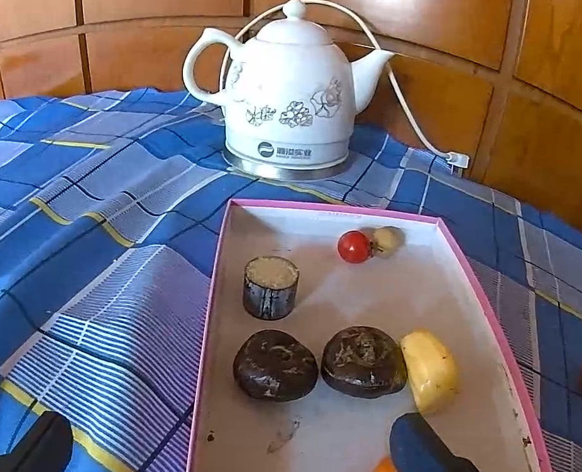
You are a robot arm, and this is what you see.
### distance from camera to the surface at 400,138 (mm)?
Approximately 556 mm.

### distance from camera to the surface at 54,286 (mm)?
Approximately 238 mm.

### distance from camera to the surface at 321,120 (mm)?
Approximately 387 mm.

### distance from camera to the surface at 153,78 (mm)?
Approximately 656 mm.

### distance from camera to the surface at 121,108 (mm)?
Approximately 615 mm.

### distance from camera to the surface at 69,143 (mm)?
Approximately 478 mm.

